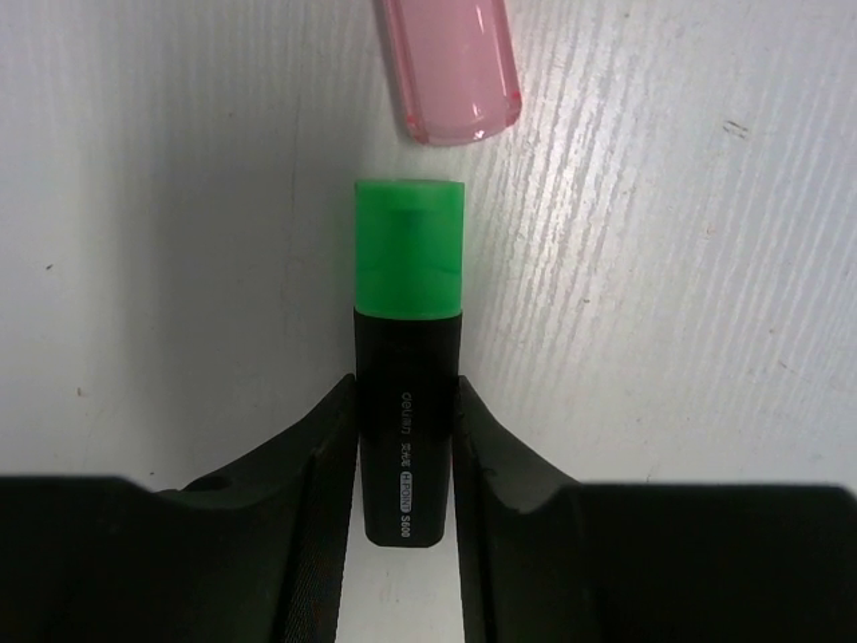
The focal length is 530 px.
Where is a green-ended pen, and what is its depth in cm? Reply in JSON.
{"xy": [409, 220], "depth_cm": 11.8}
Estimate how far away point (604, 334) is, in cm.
14.7
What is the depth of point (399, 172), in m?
0.132
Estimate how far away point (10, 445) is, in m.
0.154
